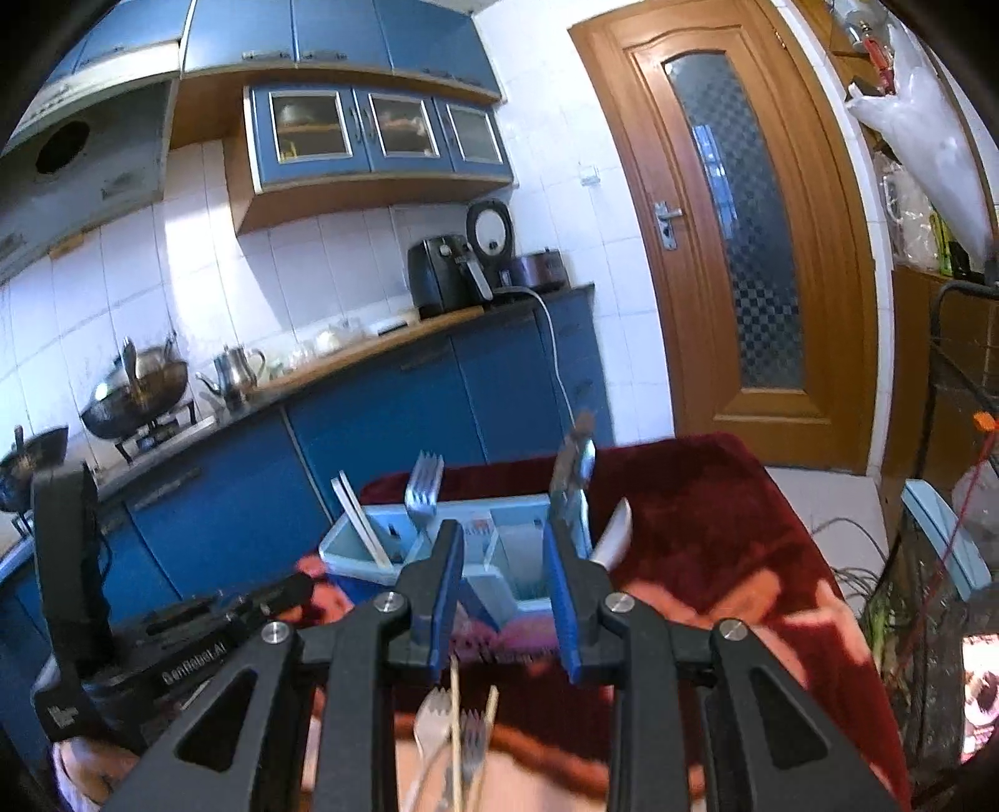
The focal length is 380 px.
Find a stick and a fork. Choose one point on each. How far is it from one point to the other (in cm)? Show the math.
Stick: pixel (494, 692), depth ~ 22.4 cm
Fork: pixel (428, 472), depth ~ 28.4 cm
Gap in the image plane ~ 16.0 cm
Depth gap = 28.4 - 22.4 = 6.0 cm
Total distance = sqrt(gap in the image plane**2 + depth gap**2) = sqrt(16.0**2 + 6.0**2) = 17.1 cm
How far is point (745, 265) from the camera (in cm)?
101.8
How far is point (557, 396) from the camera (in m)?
1.333
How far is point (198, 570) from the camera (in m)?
0.520
